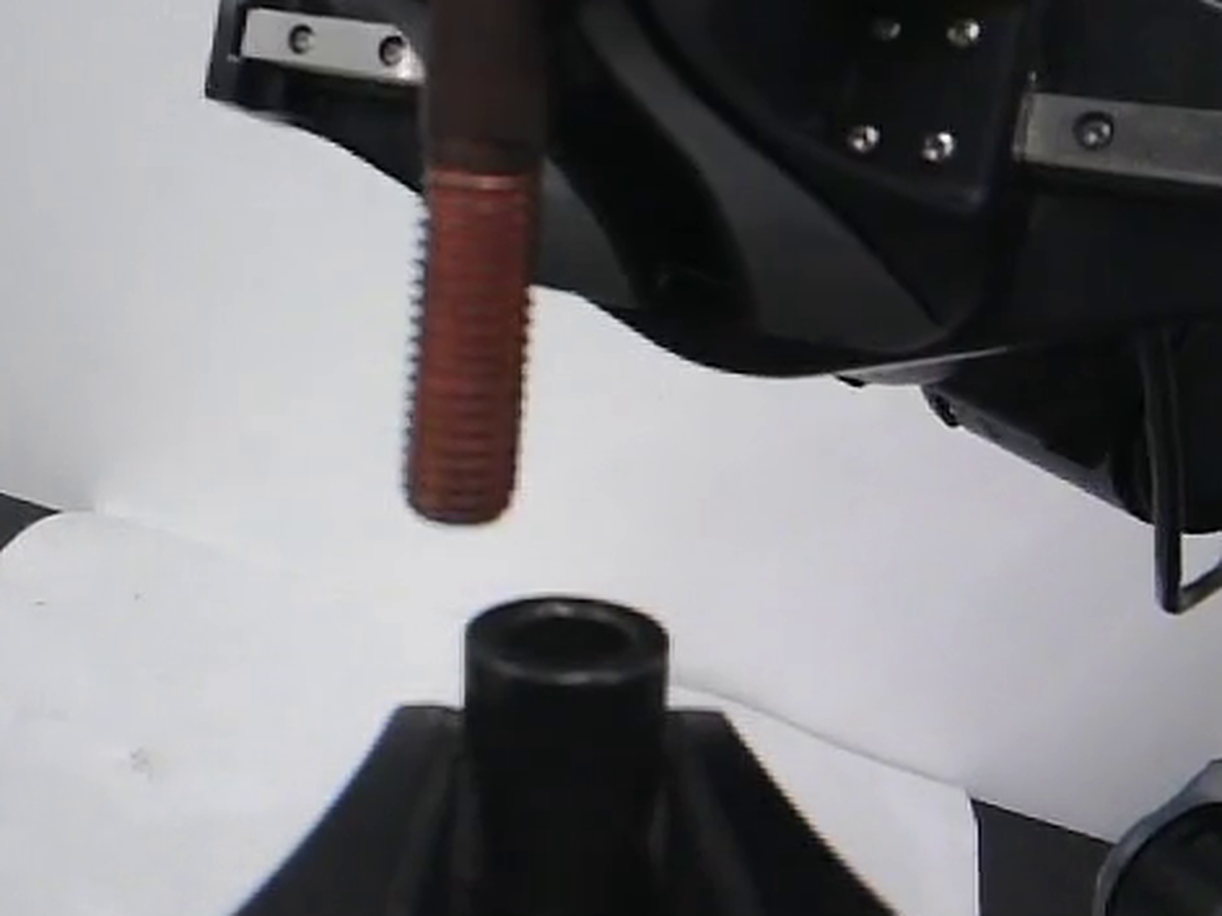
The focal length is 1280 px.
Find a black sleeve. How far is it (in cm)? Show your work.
Position in the image: (564, 808)
Opposite edges: (476, 816), (652, 816)
Apparent size = 652 − 476 = 176 px
Physical size ≈ 1.4 cm
Distance = focal length × physical size ÷ apparent size = 1280 × 1.4 ÷ 176 = 10.2 cm
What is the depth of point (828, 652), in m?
0.720
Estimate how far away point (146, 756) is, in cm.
62.4
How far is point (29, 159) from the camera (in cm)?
73.9
